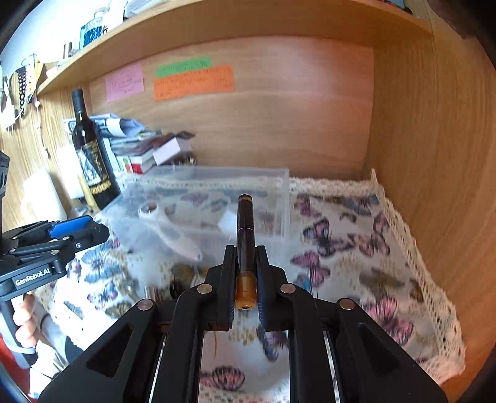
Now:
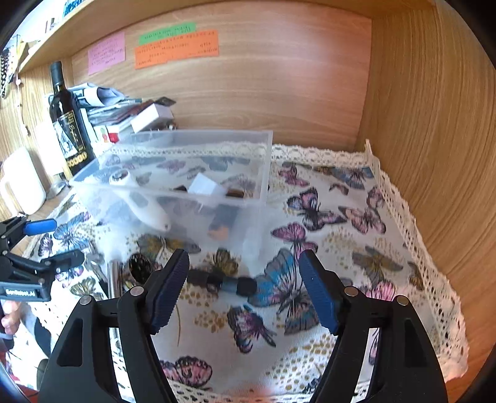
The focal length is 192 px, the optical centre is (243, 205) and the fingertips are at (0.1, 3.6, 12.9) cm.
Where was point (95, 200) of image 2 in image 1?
[123, 228]
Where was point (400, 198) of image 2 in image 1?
[402, 222]
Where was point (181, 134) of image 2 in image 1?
[203, 169]
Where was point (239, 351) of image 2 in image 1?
[267, 360]
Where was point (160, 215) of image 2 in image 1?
[192, 247]
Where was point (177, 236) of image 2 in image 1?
[208, 265]
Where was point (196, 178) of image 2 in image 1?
[224, 214]
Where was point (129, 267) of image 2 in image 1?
[169, 292]
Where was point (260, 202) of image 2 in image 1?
[281, 234]
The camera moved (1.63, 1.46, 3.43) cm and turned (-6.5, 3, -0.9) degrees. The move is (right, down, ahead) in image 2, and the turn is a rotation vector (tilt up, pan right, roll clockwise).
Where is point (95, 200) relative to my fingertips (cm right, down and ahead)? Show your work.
In image 1: (123, 228)
Lens distortion: too large to triangulate
Depth ≈ 18.8 cm
Right of the camera ≈ -18.5 cm
Down from the camera ≈ -0.6 cm
Offset = (right, down, depth) − fingertips = (-18.5, -0.6, 18.8) − (0.1, 3.6, 12.9) = (-18.6, -4.2, 5.9) cm
Would closing now pinch that exact spot? no
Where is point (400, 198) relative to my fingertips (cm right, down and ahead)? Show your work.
In image 1: (402, 222)
Lens distortion: too large to triangulate
Depth ≈ 20.7 cm
Right of the camera ≈ 22.5 cm
Down from the camera ≈ -1.0 cm
Offset = (right, down, depth) − fingertips = (22.5, -1.0, 20.7) − (0.1, 3.6, 12.9) = (22.4, -4.6, 7.8) cm
Would closing now pinch that exact spot? no
